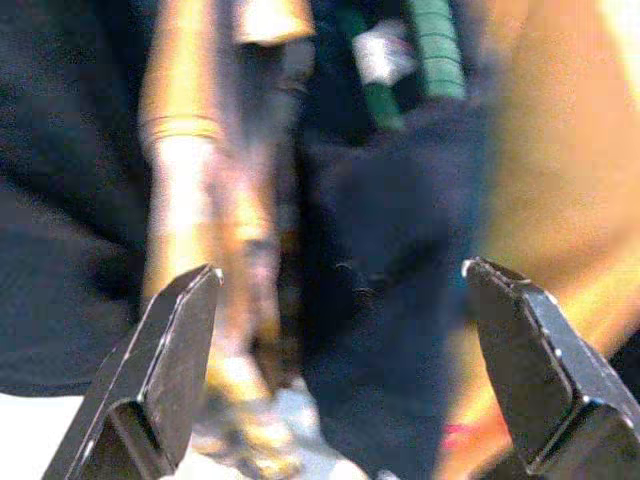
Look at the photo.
farther from camera (point 76,425 vs point 498,308): Point 498,308.
point 496,361 / point 192,318 distance: 7.1 centimeters.
greater camera distance (point 496,361, point 159,383): Point 496,361.
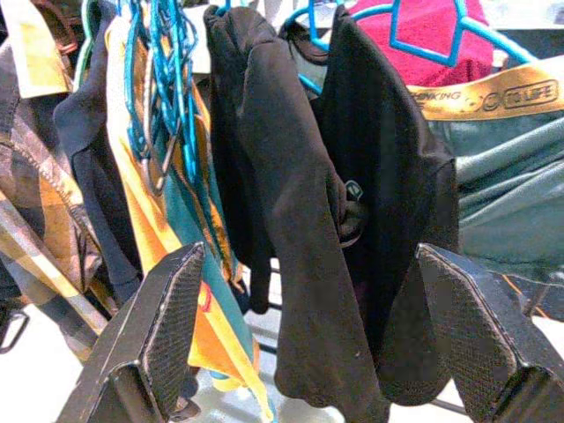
farther from camera (point 36,78 vs point 441,250): Point 36,78.
point 482,396 / point 441,250 distance: 4.0 centimeters.
greater camera distance (point 226,22, point 48,14): Point 48,14.
